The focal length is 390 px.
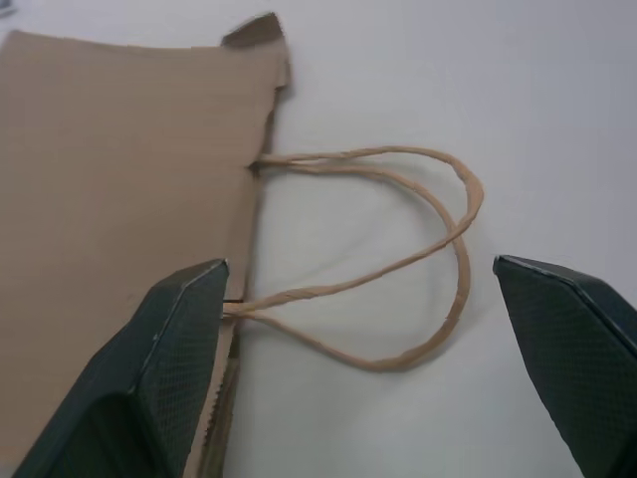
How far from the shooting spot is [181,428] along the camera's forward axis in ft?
0.220

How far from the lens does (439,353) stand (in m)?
0.120

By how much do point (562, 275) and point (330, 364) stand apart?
7.2 cm

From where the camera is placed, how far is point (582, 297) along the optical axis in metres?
0.070

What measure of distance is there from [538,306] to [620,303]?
1.6 centimetres

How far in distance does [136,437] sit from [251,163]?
0.415 feet

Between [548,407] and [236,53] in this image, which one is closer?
[548,407]

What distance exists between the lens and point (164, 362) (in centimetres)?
6.3

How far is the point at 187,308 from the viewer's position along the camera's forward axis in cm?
7.3

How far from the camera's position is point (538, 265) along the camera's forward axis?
8.7 centimetres

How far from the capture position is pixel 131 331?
6.4 cm

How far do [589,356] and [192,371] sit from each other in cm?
7.1

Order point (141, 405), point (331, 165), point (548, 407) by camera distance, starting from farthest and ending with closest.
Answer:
point (331, 165)
point (548, 407)
point (141, 405)

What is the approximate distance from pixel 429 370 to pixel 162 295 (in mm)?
82

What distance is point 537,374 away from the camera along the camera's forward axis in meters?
0.083

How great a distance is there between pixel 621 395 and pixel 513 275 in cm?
3.6

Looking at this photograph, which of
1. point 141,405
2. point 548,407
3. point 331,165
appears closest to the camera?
point 141,405

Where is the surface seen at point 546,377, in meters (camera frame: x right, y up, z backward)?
(0.047, -0.028, -0.080)

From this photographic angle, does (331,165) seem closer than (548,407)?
No

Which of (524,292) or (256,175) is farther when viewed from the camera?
(256,175)

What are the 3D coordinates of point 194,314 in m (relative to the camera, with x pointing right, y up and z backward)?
(-0.024, -0.014, -0.076)

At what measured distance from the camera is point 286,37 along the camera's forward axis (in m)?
0.232

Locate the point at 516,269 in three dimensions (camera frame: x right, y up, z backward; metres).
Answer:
(0.047, -0.007, -0.092)
